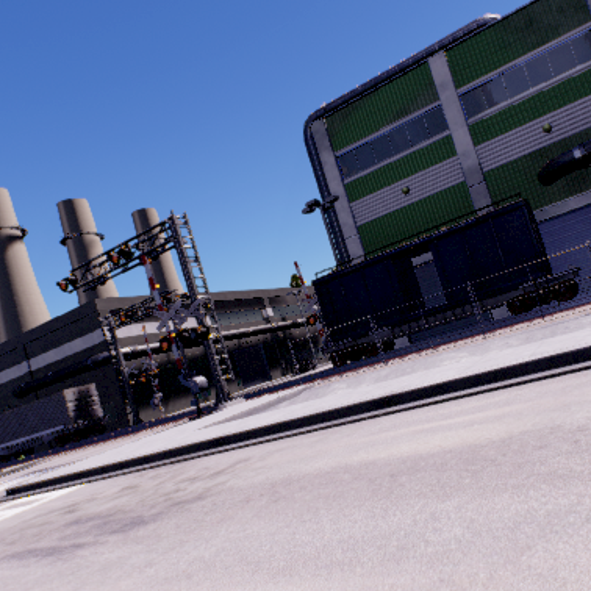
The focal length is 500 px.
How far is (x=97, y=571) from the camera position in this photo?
479cm

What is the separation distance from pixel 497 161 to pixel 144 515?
24.9 m

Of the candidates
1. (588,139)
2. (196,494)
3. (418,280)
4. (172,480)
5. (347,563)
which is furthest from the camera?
(418,280)

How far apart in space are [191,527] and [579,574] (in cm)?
408

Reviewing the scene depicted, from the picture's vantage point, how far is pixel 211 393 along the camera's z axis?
50803 millimetres

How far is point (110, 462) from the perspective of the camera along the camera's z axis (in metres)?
13.3

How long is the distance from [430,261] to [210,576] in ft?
87.1

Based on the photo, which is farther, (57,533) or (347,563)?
(57,533)

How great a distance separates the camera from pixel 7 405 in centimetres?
5183

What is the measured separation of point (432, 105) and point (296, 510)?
2729cm

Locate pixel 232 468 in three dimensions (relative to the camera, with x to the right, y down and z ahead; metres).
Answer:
(-0.95, 2.76, 8.07)

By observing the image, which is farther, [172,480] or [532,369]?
[172,480]

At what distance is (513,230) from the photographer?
67.7ft

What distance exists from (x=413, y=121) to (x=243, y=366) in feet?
115

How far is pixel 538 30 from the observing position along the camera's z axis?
958 inches

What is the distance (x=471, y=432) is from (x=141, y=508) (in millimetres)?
4680

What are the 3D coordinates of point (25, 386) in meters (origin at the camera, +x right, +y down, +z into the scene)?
(-23.19, 8.18, 47.53)

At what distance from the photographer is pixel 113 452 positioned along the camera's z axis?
56.0ft

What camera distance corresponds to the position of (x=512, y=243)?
20688 millimetres

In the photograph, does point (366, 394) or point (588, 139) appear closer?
point (366, 394)

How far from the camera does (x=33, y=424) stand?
4137cm

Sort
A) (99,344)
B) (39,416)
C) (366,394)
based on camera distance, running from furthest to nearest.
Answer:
(99,344), (39,416), (366,394)

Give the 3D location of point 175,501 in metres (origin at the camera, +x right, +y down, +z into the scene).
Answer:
(-1.55, 2.77, 6.90)
